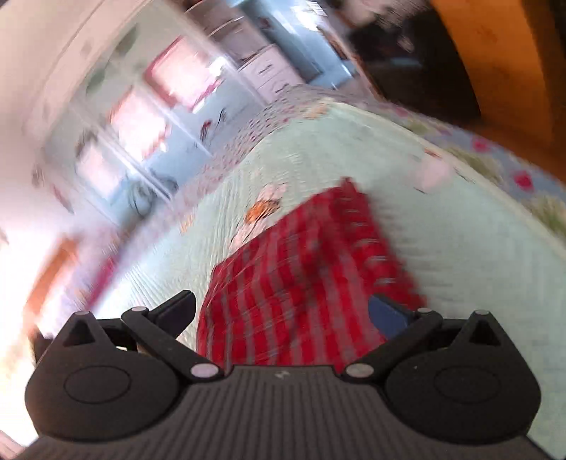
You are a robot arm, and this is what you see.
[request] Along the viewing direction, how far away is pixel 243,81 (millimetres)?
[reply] Looks like 1833 millimetres.
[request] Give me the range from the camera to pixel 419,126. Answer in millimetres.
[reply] It's 346 millimetres away.
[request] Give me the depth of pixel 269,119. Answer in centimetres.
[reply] Around 108.4 centimetres.
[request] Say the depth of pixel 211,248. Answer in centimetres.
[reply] The camera is 57.0 centimetres from pixel 211,248.
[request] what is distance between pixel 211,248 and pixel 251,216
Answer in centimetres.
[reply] About 12.2 centimetres.
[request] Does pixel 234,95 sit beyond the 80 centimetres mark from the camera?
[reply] yes
